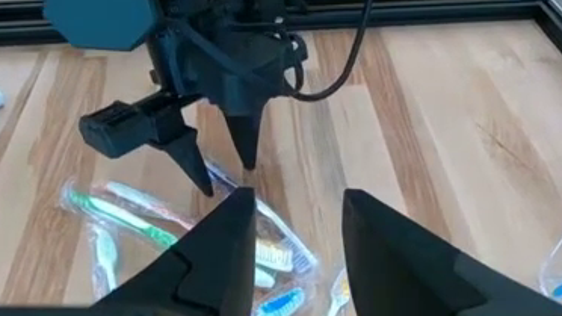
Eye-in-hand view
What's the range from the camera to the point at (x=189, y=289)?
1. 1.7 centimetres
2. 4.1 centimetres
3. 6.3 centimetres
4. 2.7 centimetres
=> 3
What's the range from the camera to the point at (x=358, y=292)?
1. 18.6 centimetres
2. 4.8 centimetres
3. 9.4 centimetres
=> 3
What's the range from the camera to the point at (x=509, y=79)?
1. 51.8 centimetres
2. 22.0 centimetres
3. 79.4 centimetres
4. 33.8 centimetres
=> 1
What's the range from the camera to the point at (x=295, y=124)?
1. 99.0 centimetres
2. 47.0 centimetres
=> 2
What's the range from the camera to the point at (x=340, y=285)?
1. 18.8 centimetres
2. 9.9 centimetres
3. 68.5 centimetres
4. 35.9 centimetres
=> 4
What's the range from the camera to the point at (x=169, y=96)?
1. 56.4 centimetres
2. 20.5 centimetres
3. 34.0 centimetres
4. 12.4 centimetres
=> 3
